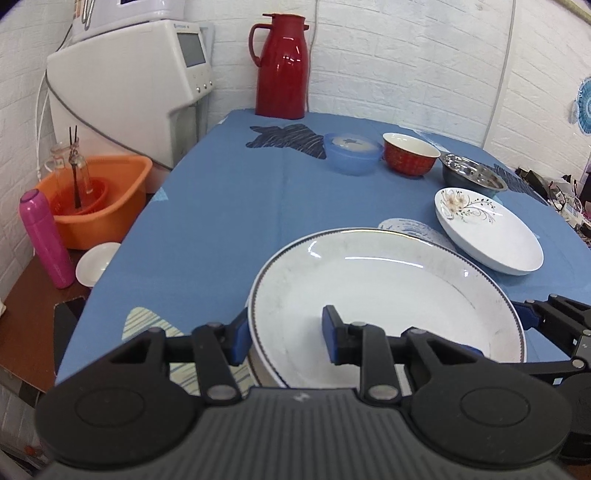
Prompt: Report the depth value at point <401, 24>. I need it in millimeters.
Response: 579 millimeters

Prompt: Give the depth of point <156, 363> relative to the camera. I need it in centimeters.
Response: 7 centimeters

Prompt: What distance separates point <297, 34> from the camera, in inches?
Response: 22 inches

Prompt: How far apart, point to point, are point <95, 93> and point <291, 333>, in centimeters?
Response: 72 centimeters

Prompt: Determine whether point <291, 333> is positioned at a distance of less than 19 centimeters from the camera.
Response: yes

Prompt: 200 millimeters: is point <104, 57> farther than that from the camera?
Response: yes

